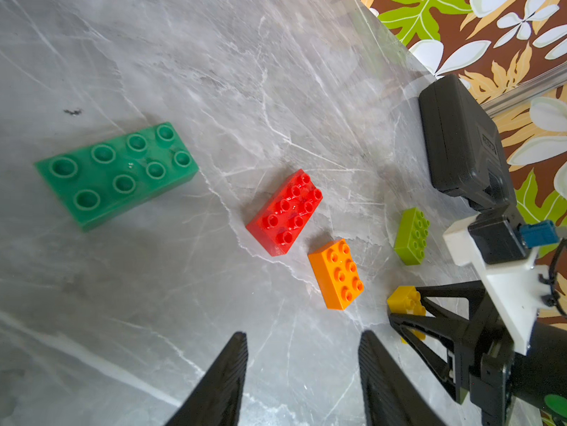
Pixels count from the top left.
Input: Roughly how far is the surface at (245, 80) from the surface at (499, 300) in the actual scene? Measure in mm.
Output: 256 millimetres.
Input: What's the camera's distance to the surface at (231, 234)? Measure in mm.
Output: 176 millimetres.
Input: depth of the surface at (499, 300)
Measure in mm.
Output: 155 millimetres.
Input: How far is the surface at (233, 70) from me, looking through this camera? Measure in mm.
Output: 209 millimetres.
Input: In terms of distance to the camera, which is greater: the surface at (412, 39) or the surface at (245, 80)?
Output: The surface at (412, 39).
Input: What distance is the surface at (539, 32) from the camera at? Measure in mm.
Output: 440 millimetres.
